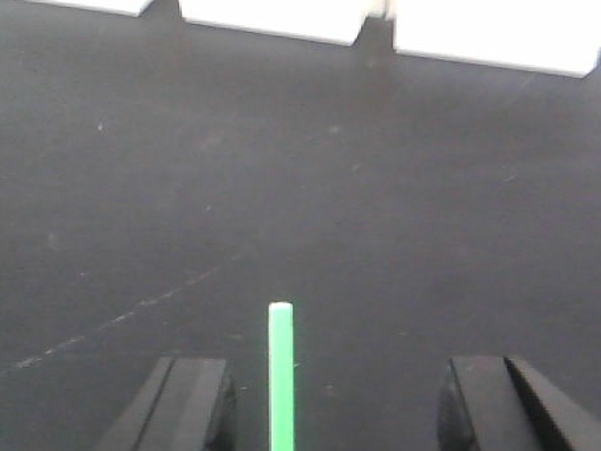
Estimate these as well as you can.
The extra depth of the spot at [492, 61] over the spot at [29, 215] is 3 inches.
The extra depth of the spot at [56, 227] over the spot at [386, 325] is 2 inches.
The extra depth of the spot at [542, 121] over the spot at [98, 412] is 5 inches.
The distance of the spot at [29, 215] from the spot at [386, 325] is about 7 inches.
